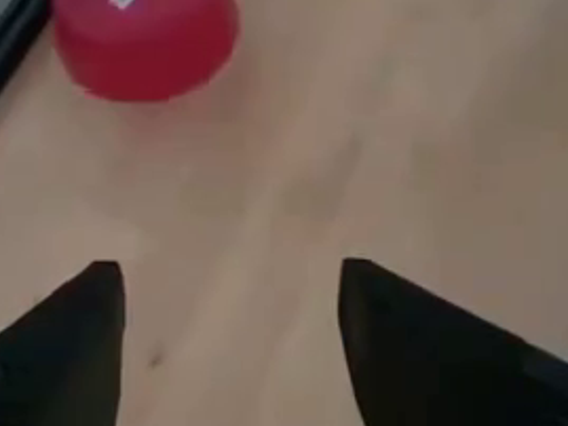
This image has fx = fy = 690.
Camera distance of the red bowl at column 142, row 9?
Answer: roughly 37.5 cm
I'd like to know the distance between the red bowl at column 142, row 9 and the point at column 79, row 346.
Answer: roughly 33.4 cm
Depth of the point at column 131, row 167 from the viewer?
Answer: roughly 38.2 cm
